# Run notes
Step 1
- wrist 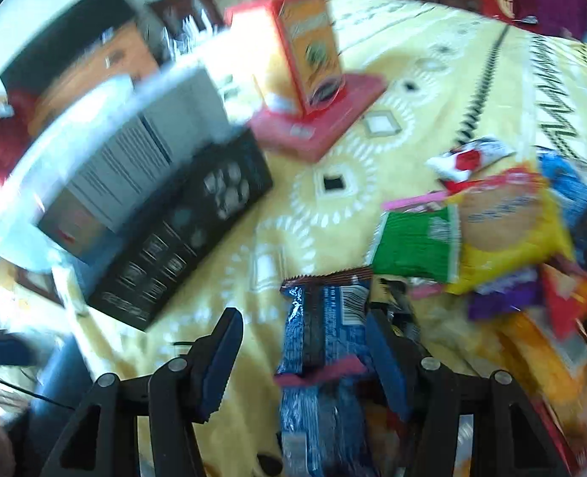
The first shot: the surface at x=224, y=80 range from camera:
0.417 meters
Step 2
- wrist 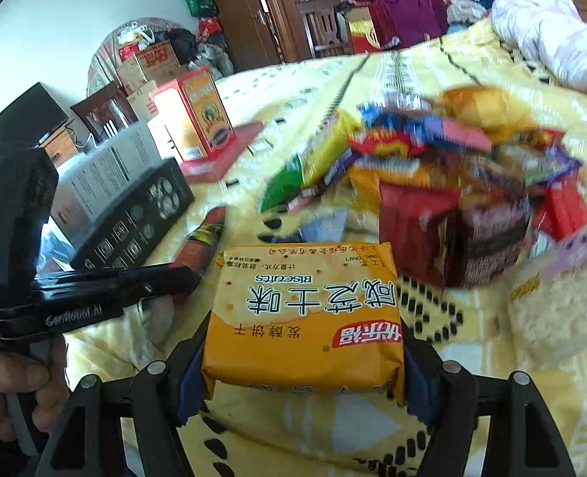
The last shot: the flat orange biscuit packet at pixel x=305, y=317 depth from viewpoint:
0.092 meters
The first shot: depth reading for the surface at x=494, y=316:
0.110 meters
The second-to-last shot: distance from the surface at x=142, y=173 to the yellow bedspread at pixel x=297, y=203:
0.130 meters
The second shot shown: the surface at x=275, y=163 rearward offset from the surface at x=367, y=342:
0.264 meters
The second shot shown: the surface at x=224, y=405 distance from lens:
0.128 meters
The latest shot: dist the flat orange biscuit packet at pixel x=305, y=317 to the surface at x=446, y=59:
1.028 meters
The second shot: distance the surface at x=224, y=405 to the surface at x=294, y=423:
0.047 meters
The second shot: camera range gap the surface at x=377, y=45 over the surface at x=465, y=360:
1.087 meters
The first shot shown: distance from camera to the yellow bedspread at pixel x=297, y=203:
0.225 meters
